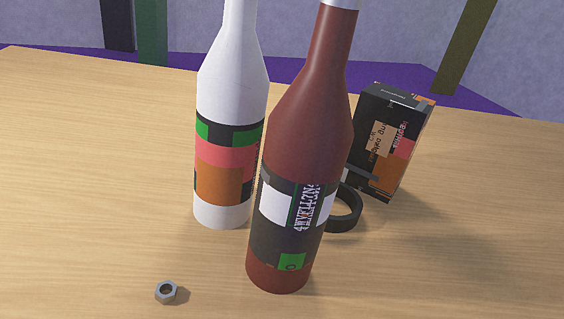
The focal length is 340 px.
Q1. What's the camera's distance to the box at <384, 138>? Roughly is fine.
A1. 49 cm

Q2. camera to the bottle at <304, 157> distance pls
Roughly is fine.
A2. 27 cm

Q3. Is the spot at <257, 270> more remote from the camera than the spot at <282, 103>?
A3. yep

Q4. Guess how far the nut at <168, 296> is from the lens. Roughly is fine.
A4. 33 cm

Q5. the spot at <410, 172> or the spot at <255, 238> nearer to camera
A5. the spot at <255, 238>

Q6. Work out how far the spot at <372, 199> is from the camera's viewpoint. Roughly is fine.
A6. 53 cm

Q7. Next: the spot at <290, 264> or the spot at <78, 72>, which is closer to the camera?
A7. the spot at <290, 264>

